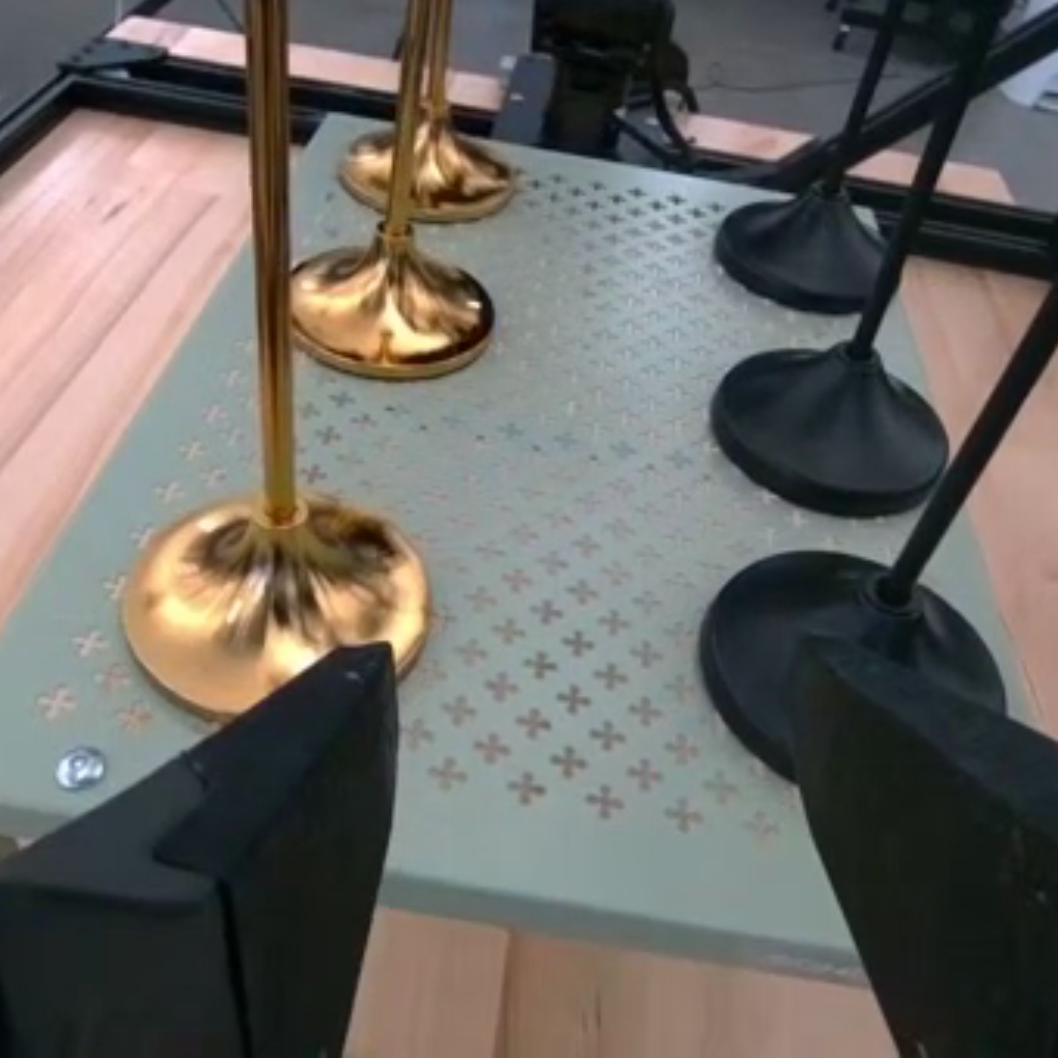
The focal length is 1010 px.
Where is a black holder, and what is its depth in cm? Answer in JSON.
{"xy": [829, 430], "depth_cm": 28.4}
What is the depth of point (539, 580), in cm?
25.0
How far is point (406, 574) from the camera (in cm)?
23.6
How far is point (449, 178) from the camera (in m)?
0.373
